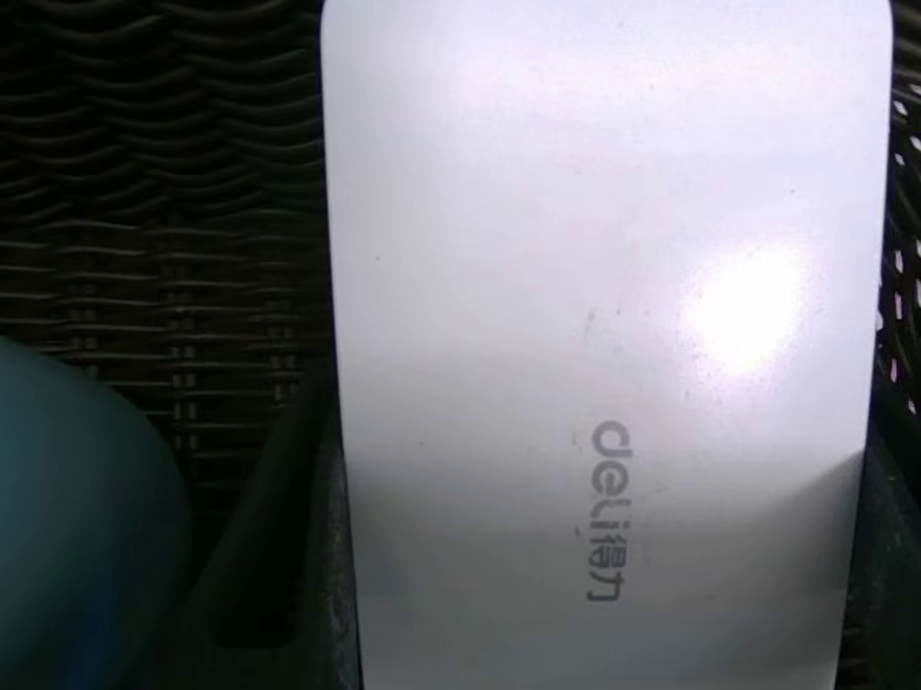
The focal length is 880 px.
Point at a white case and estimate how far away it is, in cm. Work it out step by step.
Position in the image: (610, 71)
Edges: (341, 394), (868, 394)
Span in the image = 868 - 341 = 527 px
Actual span: about 6.4 cm
Distance = focal length * actual span / span in the image = 880 * 6.4 / 527 = 10.7 cm
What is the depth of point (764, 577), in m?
0.113
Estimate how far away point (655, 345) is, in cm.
10.5
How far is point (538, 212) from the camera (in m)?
0.101
